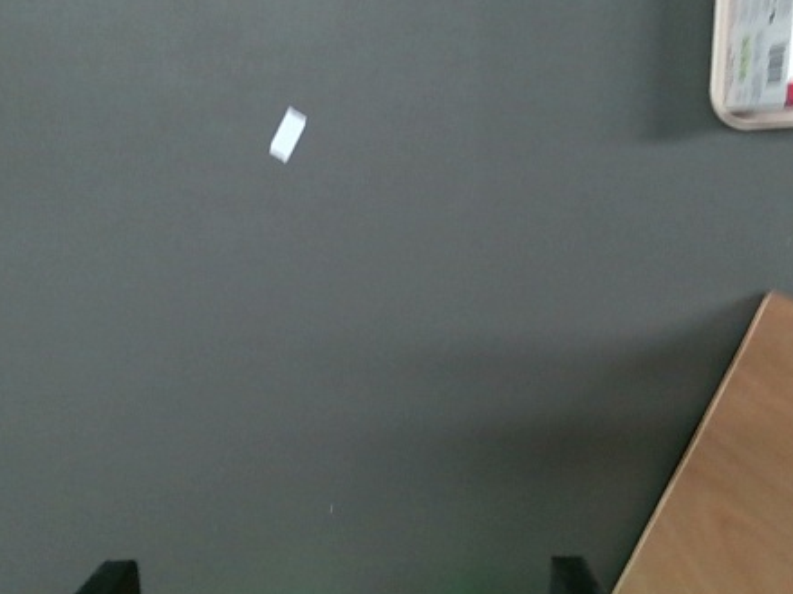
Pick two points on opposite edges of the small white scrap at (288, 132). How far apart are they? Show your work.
Actual size ≈ 4.5 cm
Opposite edges: (275, 159), (299, 111)
Size in pixels = √((299 − 275)² + (159 − 111)²) = 54 px
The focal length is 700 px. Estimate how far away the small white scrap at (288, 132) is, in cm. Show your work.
Distance = focal length × actual size / size in pixels = 700 × 4.5 / 54 = 58.3 cm
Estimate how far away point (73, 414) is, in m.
0.659
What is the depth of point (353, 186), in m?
0.603
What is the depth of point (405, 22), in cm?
56.6
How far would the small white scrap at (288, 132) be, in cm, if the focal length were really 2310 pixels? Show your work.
Distance = focal length × actual size / size in pixels = 2310 × 4.5 / 54 = 192.5 cm
